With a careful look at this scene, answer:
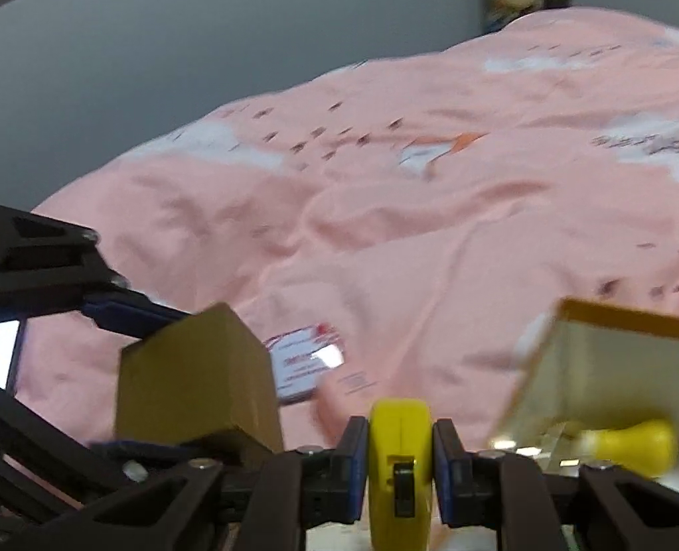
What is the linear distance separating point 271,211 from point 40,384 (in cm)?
25.0

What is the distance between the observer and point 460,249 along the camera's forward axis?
0.399 metres

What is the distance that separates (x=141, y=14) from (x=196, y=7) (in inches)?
6.47

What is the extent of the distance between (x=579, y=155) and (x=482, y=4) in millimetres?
1803

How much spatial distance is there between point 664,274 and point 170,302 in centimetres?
39.6

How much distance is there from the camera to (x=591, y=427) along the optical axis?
0.297 metres

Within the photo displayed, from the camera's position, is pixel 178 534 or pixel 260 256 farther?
pixel 260 256

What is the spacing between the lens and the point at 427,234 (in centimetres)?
42.4

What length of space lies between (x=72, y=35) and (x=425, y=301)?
1.145 metres

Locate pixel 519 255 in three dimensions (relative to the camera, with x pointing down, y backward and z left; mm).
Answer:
(-17, -369, -139)

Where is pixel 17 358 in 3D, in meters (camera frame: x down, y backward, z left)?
(0.052, -0.289, 0.226)

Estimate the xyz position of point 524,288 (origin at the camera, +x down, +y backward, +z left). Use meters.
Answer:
(0.008, -0.349, -0.135)

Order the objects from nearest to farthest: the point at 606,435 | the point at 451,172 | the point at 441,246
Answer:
the point at 606,435 → the point at 441,246 → the point at 451,172

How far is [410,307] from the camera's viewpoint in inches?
14.81

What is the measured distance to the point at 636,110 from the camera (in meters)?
0.528

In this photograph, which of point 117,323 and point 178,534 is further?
point 117,323

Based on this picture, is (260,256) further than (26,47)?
No

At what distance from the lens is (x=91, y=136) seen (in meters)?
1.158

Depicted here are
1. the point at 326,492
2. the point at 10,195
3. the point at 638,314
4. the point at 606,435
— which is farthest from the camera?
the point at 10,195

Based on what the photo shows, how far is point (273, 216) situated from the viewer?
0.450 metres

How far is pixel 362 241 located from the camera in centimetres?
44.8

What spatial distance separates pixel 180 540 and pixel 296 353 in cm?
28.7

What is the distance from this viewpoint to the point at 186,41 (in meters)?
1.217
